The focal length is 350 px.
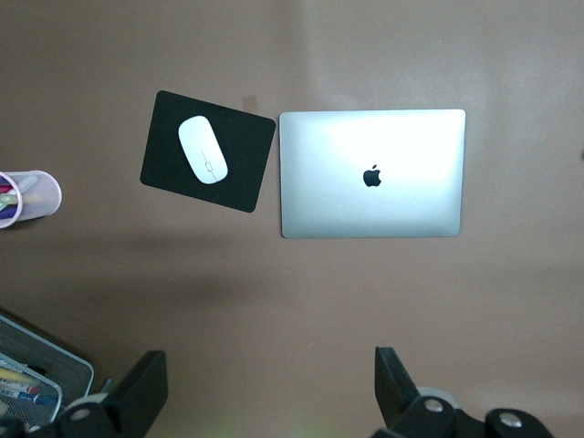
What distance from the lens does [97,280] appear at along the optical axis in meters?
0.65

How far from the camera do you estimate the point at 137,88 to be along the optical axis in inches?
23.21

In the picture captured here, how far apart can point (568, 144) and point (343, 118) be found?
374 millimetres

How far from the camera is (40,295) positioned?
654 mm

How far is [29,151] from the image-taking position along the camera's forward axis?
613mm

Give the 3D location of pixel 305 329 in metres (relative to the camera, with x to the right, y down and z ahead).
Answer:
(0.019, 0.195, 0.646)

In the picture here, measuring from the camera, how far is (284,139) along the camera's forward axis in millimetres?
588

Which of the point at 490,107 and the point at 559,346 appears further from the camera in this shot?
the point at 559,346

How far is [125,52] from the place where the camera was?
1.906 feet

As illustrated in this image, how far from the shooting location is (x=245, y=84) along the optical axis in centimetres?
58.2

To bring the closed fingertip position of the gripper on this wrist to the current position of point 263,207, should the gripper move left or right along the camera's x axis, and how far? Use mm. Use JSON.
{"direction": "left", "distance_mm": 45}

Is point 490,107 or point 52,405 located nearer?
point 490,107

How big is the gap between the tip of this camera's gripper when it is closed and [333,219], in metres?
0.45

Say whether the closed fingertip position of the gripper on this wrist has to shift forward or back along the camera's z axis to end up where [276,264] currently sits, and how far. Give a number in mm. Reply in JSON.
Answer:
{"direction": "forward", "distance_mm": 464}

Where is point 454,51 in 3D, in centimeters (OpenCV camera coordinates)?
(25.7, -27.5, 56.3)

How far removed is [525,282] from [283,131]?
0.50 m

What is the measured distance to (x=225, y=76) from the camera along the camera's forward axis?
581mm

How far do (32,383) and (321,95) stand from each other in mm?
715

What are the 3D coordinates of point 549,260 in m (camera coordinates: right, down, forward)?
(0.443, 0.065, 0.609)

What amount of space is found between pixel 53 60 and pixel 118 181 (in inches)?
8.75

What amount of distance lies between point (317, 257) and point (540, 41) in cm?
49.9

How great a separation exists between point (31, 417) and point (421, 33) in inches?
37.42

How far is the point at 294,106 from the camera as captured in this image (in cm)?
58.5

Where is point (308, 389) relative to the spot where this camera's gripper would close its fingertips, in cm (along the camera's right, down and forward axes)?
(3.7, 25.1, 50.0)

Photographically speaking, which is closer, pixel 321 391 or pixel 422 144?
pixel 422 144
